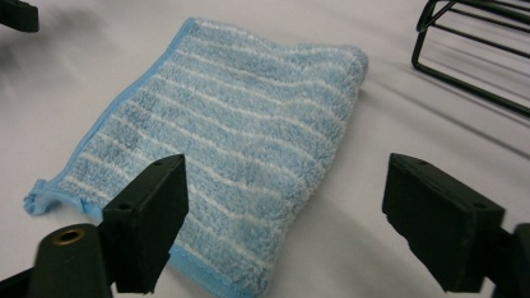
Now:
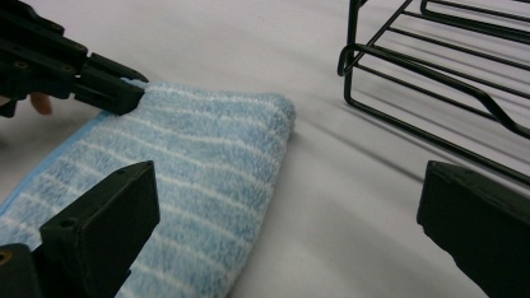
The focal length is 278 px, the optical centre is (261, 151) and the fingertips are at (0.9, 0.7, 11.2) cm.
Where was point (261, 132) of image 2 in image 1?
[341, 75]
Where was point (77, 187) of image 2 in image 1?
[160, 115]
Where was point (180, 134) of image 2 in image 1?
[259, 76]
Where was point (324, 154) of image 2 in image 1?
[389, 109]
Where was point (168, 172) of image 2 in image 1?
[248, 107]
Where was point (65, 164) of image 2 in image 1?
[146, 94]
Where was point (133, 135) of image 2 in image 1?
[211, 76]
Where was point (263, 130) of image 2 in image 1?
[343, 74]
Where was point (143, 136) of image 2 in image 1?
[221, 78]
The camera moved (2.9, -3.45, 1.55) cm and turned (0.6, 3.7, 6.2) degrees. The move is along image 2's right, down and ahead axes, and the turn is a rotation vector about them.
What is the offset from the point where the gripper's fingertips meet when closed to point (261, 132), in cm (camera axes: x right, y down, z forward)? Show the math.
In image 1: (341, 75)
Lens distortion: small
Corrected for the turn = (341, 75) rotated by (-0.6, -3.7, -6.2) degrees = (313, 72)
Shift in y = 72 - 132 = -60 px
Pixels from centre = 72 - 151 = -79 px
Depth = (focal length · move down - pixels from centre · move ahead) / shift = (278 · (-3.45) - (-79) · 1.55) / (-60) = (-959.1 - (-122.45)) / (-60) = -836.65 / (-60) = 13.9 cm
Right of the camera = (x - centre x) · depth / focal length = (261 - 261) · 13.9 / 278 = 0.0 cm
Down from the camera = (y - centre y) · depth / focal length = (132 - 151) · 13.9 / 278 = -1.0 cm
Offset = (right, down, depth) - fingertips = (0.0, -1.0, 13.9) - (0.9, 0.7, 11.2) = (-0.9, -1.7, 2.7) cm
Between the fingers? no
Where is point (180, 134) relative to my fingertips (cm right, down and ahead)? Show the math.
In image 1: (259, 76)
Lens distortion: small
Corrected for the turn = (259, 76) rotated by (-0.6, -3.7, -6.2) degrees = (233, 80)
Shift in y = 80 - 134 = -54 px
Pixels from centre = 80 - 151 = -71 px
Depth = (focal length · move down - pixels from centre · move ahead) / shift = (278 · (-3.45) - (-71) · 1.55) / (-54) = (-959.1 - (-110.05)) / (-54) = -849.05 / (-54) = 15.7 cm
Right of the camera = (x - centre x) · depth / focal length = (180 - 261) · 15.7 / 278 = -4.6 cm
Down from the camera = (y - centre y) · depth / focal length = (134 - 151) · 15.7 / 278 = -1.0 cm
Offset = (right, down, depth) - fingertips = (-4.6, -1.0, 15.7) - (0.9, 0.7, 11.2) = (-5.5, -1.7, 4.5) cm
Between the fingers? no
